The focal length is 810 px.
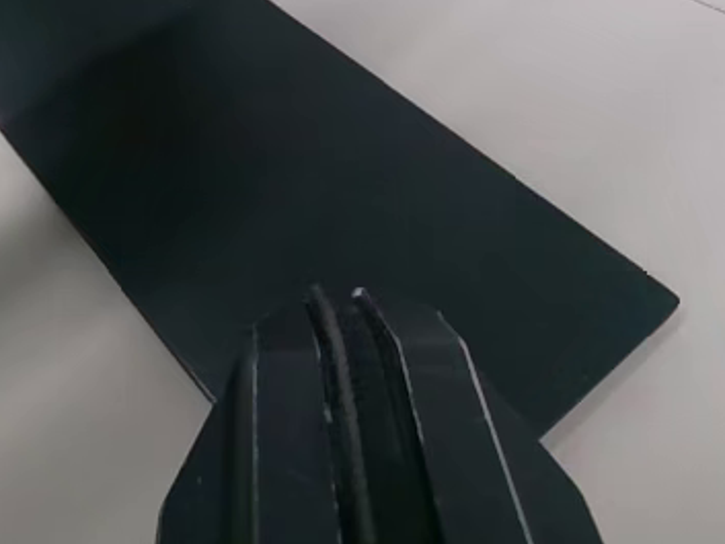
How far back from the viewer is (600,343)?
12.8 centimetres

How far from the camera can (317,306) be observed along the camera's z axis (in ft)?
0.266

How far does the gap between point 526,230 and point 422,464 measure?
8.1 centimetres

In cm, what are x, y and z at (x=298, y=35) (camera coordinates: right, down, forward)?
(-1.4, -5.1, 17.1)

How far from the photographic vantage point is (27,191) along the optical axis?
148 mm

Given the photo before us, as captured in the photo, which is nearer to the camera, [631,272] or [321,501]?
[321,501]

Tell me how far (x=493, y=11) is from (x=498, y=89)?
0.025 meters

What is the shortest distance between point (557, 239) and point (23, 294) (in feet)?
0.299

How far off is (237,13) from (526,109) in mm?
67

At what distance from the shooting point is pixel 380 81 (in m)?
0.163

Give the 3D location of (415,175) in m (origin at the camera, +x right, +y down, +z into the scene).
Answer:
(0.009, -0.017, 0.146)

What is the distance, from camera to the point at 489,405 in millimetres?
72

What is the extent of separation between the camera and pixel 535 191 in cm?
14.4

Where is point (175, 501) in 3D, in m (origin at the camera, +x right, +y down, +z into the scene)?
(-0.015, 0.019, 0.065)

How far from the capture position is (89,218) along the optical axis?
5.64 inches

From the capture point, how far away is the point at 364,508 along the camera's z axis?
0.062 m

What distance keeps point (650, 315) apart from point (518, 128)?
0.140 feet

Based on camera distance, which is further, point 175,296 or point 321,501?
point 175,296

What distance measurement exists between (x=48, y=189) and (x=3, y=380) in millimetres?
40

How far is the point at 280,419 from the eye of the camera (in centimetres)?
6.6
